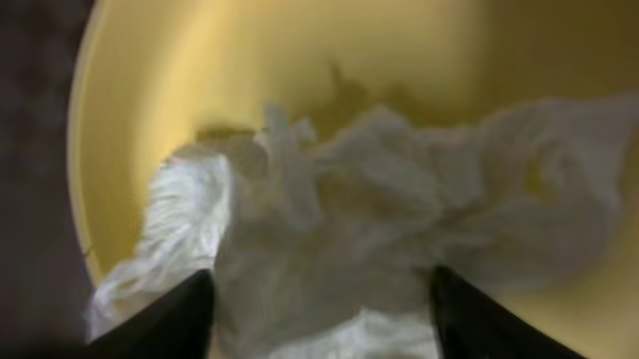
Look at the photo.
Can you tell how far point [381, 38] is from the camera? It's 94 mm away.
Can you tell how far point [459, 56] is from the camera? It's 95 mm away.
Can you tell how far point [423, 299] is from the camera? It's 107 mm away.
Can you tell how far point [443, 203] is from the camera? It's 107 mm away.
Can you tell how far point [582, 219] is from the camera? It's 104 mm away.
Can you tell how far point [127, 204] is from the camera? It's 104 mm away.
